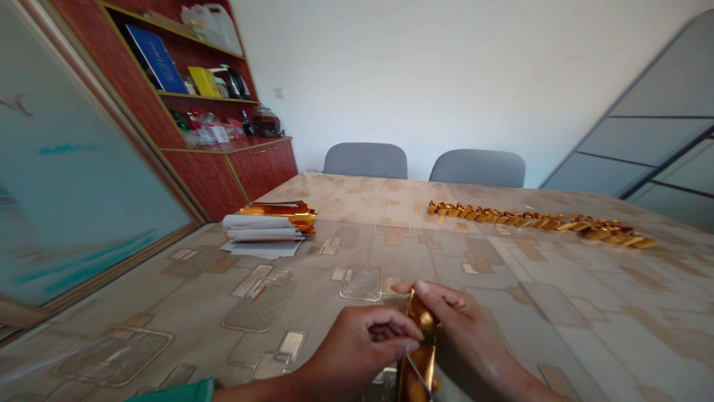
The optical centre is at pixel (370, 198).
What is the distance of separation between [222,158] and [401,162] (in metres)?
1.061

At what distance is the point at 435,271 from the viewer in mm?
325

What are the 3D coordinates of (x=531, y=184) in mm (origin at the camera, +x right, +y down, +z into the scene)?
(1454, -172, 1591)

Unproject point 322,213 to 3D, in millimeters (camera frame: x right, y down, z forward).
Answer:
(-133, 56, 489)

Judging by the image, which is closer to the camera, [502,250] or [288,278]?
[288,278]

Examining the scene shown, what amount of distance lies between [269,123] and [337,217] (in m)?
1.534

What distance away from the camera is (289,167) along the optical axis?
5.593ft

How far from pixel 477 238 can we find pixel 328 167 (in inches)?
27.62

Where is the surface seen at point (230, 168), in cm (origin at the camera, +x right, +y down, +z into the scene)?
(-87.1, -25.0, 109.0)

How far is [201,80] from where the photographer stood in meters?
1.051

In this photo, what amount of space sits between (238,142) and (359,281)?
5.885 ft

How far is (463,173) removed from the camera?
777mm

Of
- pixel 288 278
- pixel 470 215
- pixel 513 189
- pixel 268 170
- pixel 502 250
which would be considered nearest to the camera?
pixel 288 278

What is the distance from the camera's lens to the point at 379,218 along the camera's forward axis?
0.478 meters

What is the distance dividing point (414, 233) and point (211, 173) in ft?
4.407

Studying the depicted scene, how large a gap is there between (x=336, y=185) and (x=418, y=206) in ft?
1.079

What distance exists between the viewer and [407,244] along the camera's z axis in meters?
0.390

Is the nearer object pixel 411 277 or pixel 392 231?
pixel 411 277

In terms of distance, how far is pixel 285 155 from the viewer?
1.613 meters

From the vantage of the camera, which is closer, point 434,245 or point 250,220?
point 250,220

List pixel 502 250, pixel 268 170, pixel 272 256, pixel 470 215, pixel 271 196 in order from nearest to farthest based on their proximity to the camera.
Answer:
pixel 272 256
pixel 502 250
pixel 470 215
pixel 271 196
pixel 268 170

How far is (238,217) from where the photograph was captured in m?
0.353

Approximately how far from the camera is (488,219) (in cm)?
48.4
